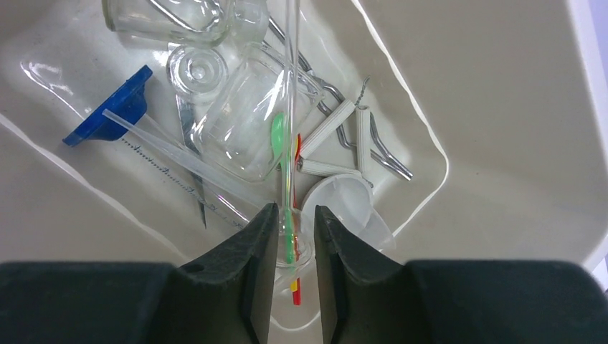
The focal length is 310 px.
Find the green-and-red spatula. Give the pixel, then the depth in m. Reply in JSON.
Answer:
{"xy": [279, 140], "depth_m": 0.232}

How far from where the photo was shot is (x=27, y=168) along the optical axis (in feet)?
0.59

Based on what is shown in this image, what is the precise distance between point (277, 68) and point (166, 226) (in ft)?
0.45

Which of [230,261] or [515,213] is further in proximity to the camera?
[515,213]

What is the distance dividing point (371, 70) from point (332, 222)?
0.17 meters

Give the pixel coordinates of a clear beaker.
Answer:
[244,122]

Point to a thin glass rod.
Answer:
[292, 64]

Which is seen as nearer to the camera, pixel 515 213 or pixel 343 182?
pixel 515 213

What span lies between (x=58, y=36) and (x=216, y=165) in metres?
0.12

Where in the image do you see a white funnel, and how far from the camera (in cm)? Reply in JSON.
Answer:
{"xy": [344, 208], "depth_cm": 26.7}

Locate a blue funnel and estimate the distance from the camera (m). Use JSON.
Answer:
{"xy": [114, 107], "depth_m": 0.149}

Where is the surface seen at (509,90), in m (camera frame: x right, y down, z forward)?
(0.106, -0.041, 0.157)

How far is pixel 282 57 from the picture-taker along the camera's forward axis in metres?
0.22

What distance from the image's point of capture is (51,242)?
0.20 m

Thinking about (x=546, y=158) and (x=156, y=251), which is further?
(x=156, y=251)

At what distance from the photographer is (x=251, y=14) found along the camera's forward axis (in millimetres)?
204

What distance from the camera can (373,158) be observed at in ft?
0.89

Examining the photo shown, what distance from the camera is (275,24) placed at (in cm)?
21.1

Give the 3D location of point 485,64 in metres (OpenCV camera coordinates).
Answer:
(0.094, -0.055, 0.158)

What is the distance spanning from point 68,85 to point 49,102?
0.01m

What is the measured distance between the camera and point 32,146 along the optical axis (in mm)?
179

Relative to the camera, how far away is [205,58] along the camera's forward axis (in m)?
0.20
